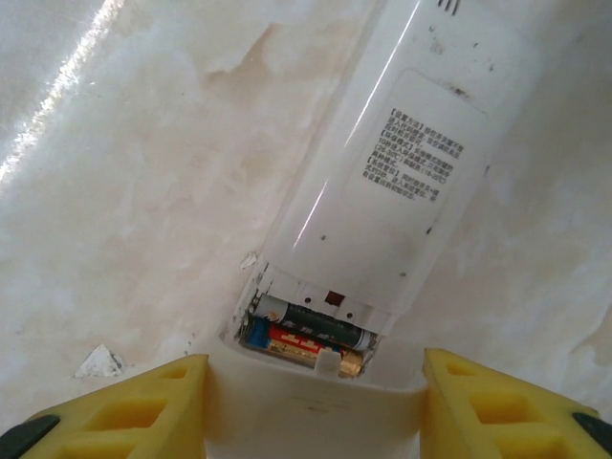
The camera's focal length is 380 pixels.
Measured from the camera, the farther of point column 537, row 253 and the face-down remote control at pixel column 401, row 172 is point column 537, row 253.
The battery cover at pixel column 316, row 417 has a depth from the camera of 8.0 cm.
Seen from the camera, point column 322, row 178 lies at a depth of 10.7 cm.
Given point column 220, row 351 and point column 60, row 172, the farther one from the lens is point column 60, row 172.
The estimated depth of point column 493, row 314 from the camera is 15.2 cm.
